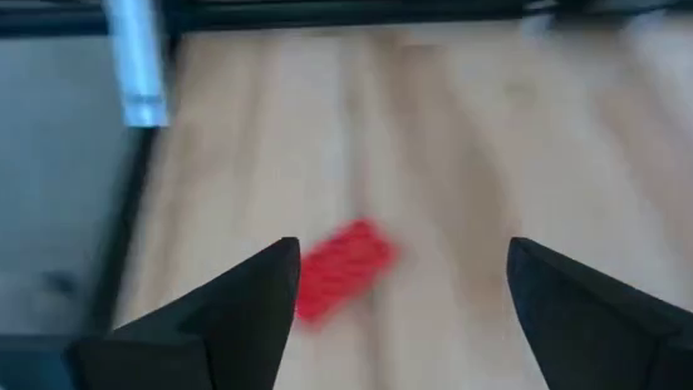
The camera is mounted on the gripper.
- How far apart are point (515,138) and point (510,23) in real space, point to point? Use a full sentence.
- The estimated distance from point (510,23) to point (515,138) is 125mm.
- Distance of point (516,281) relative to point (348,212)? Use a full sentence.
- The Euclidean distance from point (348,212) to point (516,281) measures 151mm.
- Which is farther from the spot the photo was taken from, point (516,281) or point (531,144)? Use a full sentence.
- Ranking point (516,281) and point (531,144) by depth, the farther comes out as point (531,144).
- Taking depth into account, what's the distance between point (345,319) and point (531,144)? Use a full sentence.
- Going straight from point (345,319) to point (531,144) covers 166mm.
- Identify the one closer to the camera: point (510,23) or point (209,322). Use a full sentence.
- Between point (510,23) and point (209,322), the one closer to the camera is point (209,322).
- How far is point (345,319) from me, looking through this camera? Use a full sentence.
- Measured from the camera, point (345,319) is 211mm away.
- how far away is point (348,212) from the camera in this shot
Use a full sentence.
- In camera coordinates, point (348,212) has a depth of 243mm.
